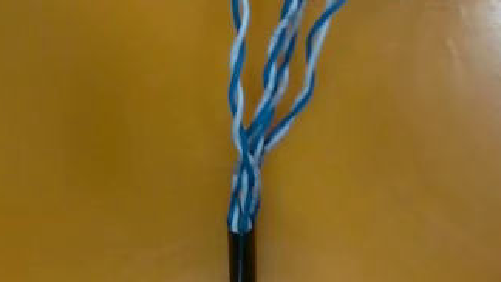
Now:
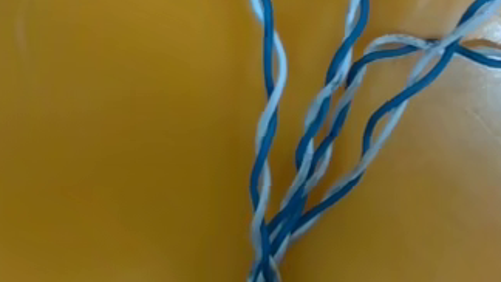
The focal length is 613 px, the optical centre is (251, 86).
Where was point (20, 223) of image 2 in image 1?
[51, 148]
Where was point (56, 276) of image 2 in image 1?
[81, 188]
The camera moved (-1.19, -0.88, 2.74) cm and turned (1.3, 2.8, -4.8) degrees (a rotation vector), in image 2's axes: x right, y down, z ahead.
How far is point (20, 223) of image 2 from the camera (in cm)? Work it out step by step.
Same point in image 1: (51, 148)
Lens distortion: small
With the camera's turn undone = (51, 148) rotated by (-1.3, -2.8, 4.8) degrees = (12, 145)
Disparity in y = 145 - 223 = -78 px
Pixels from centre = 145 - 86 = 59 px
Depth = (focal length * move down - pixels from centre * move ahead) / disparity = (613 * (-0.88) - 59 * 2.74) / (-78) = (-539.44 - 161.66) / (-78) = -701.1 / (-78) = 9.0 cm
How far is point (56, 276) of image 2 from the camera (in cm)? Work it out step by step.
Same point in image 1: (81, 188)
Lens distortion: small
With the camera's turn undone = (81, 188) rotated by (-1.3, -2.8, 4.8) degrees = (39, 188)
Disparity in y = 188 - 276 = -88 px
Pixels from centre = 188 - 86 = 102 px
Depth = (focal length * move down - pixels from centre * move ahead) / disparity = (613 * (-0.88) - 102 * 2.74) / (-88) = (-539.44 - 279.48) / (-88) = -818.92 / (-88) = 9.3 cm
